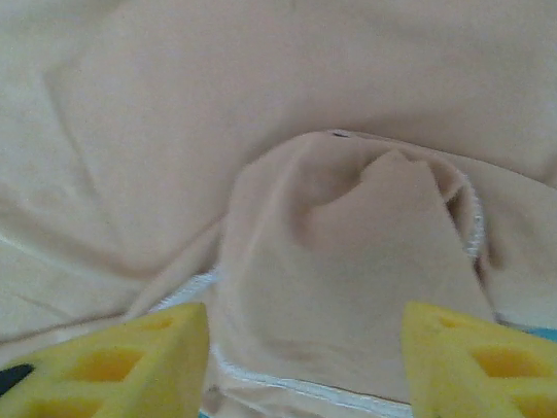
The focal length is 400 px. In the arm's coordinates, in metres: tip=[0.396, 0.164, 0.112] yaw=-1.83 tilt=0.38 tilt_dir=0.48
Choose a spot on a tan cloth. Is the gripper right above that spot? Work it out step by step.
Tan cloth: at (152, 59)
Where the gripper would land: (355, 217)
Error right in the picture ≈ -0.096 m
Error up in the picture ≈ 0.070 m
Picture right, in the arm's axes = (cos(yaw), sin(yaw)) = (cos(-1.83), sin(-1.83)) = (-0.256, -0.967)
Picture up, in the arm's axes = (-sin(yaw), cos(yaw)) = (0.967, -0.256)
Move = error right × picture right + error up × picture up = -0.096 × (-0.256, -0.967) + 0.070 × (0.967, -0.256) = (0.092, 0.075) m
New position = tip + move = (0.396, 0.164) + (0.092, 0.075) = (0.488, 0.239) m
Length of the move = √(0.092² + 0.075²) = 0.119 m
Lined up (within 0.02 m)? 0.119 ≥ 0.02, so no
